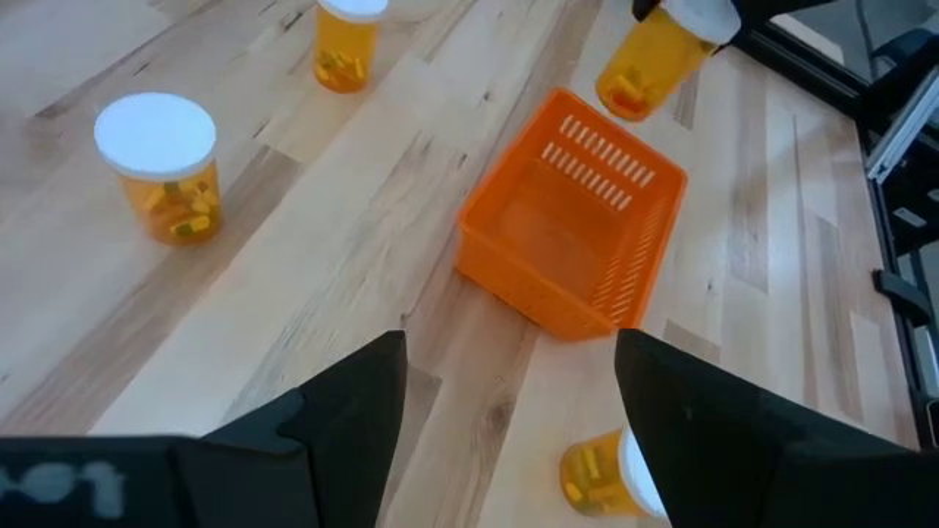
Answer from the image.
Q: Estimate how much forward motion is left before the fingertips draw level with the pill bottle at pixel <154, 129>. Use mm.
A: 113
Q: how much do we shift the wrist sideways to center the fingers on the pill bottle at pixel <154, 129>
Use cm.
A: left 14.7
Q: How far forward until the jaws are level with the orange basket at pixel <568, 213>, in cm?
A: 25.1
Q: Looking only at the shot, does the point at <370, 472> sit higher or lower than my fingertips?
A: lower
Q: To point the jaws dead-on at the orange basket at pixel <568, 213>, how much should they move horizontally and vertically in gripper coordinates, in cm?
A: right 6.0, down 2.7
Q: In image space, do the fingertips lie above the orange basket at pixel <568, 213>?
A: no
